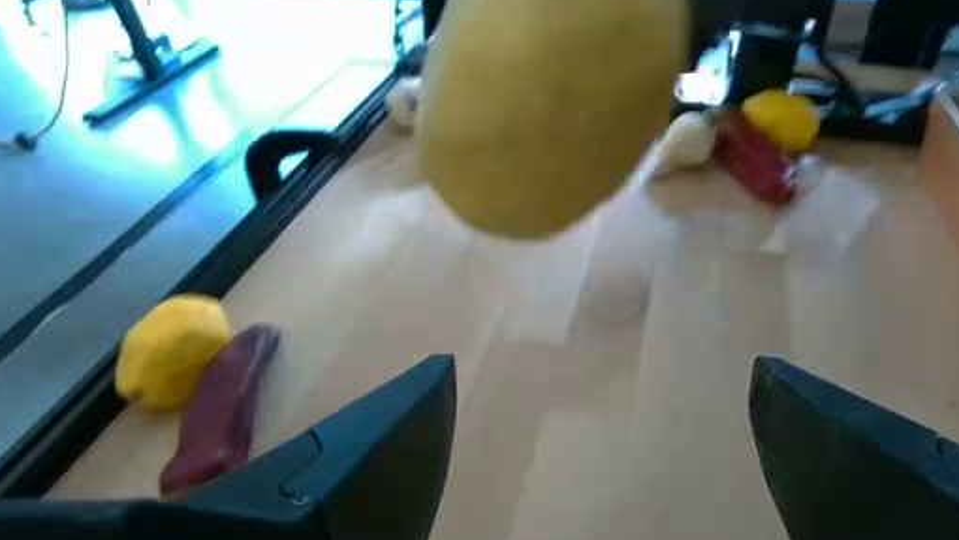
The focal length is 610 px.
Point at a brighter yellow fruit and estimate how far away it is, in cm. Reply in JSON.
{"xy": [179, 335], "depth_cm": 33.8}
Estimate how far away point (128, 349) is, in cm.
33.2
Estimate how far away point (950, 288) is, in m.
0.420
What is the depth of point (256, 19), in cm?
318.7
